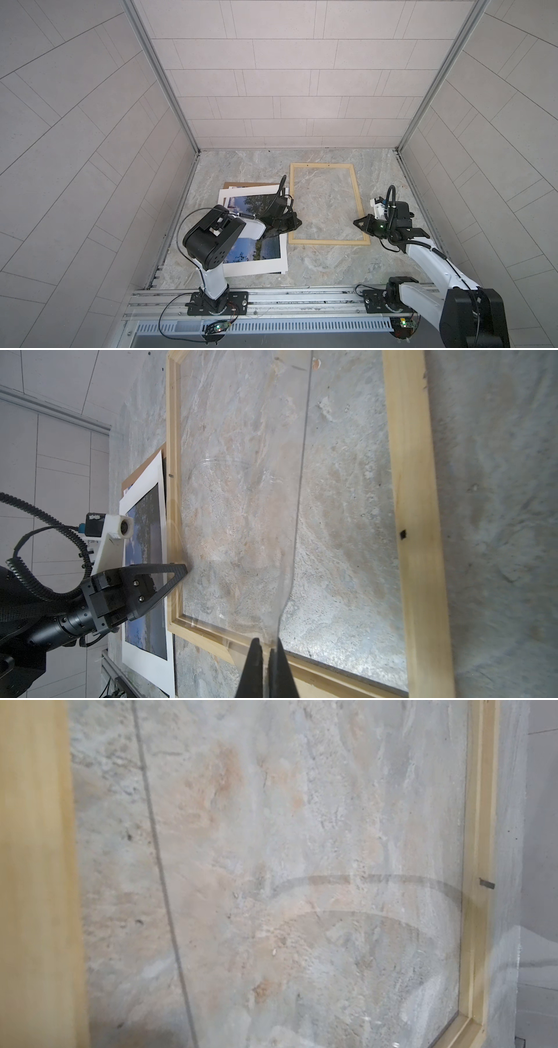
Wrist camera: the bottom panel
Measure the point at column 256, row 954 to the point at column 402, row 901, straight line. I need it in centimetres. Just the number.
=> 12.0
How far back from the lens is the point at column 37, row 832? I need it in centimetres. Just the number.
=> 5.8
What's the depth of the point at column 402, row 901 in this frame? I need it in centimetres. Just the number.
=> 21.4
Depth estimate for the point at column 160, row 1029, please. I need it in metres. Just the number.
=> 0.088
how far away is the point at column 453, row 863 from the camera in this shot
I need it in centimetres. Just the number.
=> 28.7
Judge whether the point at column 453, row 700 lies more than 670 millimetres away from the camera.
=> No.
